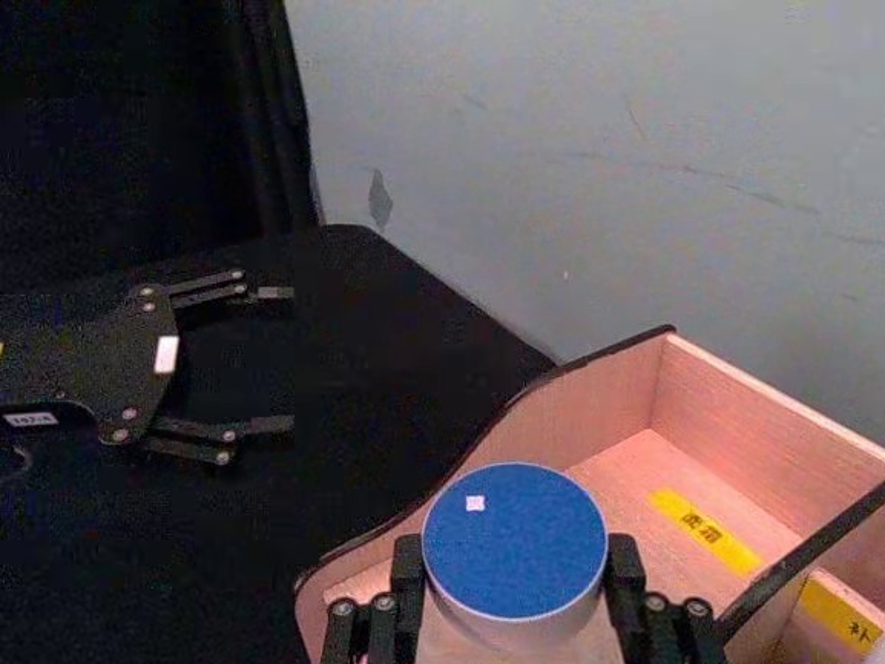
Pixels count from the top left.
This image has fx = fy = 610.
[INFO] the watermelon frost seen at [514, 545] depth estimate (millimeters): 148
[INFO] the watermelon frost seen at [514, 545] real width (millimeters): 44
